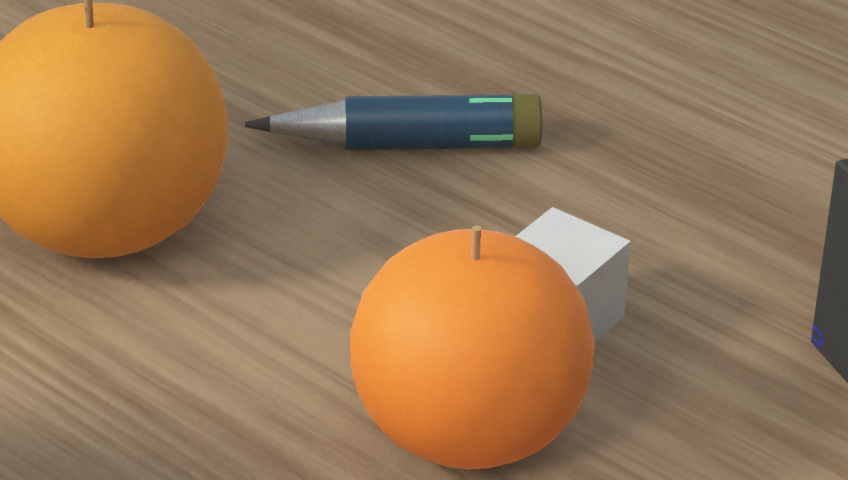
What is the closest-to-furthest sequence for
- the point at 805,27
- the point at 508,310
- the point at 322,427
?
the point at 508,310
the point at 322,427
the point at 805,27

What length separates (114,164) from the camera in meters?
0.752

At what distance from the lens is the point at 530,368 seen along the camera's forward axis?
68.2 cm

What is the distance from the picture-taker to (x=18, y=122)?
29.67 inches

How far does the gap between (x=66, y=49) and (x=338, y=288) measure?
114 mm

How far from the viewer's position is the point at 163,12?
0.924 m

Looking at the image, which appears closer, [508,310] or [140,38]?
[508,310]

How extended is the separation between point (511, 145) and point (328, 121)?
0.063 m

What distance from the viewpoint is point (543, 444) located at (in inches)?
27.70

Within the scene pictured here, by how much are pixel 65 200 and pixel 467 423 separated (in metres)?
0.154

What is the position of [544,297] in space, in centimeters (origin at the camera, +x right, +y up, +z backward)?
(3.3, -1.6, -69.0)

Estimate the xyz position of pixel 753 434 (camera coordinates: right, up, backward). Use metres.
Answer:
(0.097, -0.057, -0.735)

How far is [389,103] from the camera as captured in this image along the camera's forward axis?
843 mm

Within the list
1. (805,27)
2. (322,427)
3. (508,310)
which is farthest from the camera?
(805,27)

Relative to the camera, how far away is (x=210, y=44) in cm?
90.6

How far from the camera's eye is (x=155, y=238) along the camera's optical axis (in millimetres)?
780

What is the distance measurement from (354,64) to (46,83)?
0.170 meters

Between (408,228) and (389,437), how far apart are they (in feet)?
0.399

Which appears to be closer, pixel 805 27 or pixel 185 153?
pixel 185 153

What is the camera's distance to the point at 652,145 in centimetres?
85.8

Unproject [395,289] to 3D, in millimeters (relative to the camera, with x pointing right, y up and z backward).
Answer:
(-8, -14, -693)

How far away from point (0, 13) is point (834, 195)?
341 mm

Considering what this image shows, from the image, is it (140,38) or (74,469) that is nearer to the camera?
(74,469)
